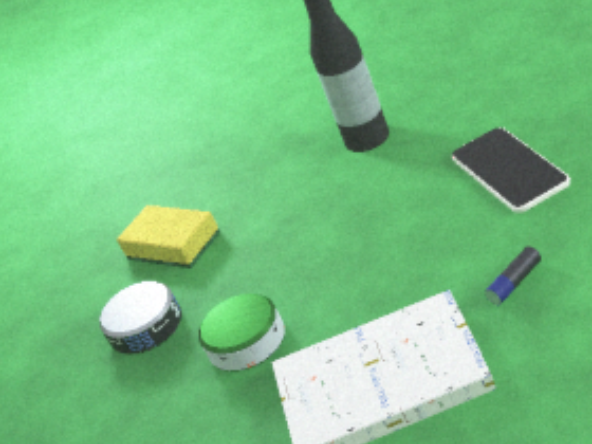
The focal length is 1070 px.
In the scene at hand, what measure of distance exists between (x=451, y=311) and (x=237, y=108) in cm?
60.6

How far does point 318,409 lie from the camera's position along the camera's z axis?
100.6cm

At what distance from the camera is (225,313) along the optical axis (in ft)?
3.74

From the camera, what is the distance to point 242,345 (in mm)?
1093

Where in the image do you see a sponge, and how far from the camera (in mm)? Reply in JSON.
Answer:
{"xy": [168, 235], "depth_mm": 1292}

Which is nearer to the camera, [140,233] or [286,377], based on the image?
[286,377]

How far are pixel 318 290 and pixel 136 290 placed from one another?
0.21m

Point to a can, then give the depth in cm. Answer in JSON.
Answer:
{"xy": [140, 318], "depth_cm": 118.3}

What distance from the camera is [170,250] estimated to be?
1.28 metres

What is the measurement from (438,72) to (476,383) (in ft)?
1.94

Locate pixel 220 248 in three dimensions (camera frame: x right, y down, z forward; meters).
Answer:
(-0.088, 0.032, 1.296)

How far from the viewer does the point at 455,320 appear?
1034 millimetres

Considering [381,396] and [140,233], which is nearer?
[381,396]

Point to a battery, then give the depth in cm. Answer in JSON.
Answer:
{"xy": [512, 275], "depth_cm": 105.6}

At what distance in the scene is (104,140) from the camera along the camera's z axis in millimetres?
1601

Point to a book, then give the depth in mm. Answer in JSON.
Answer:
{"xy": [379, 379], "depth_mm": 1008}

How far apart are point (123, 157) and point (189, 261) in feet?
1.05

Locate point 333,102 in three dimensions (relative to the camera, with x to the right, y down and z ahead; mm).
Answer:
(45, -146, 1321)

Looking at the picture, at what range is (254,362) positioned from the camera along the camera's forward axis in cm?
110.6

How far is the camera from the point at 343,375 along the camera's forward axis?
102.9cm
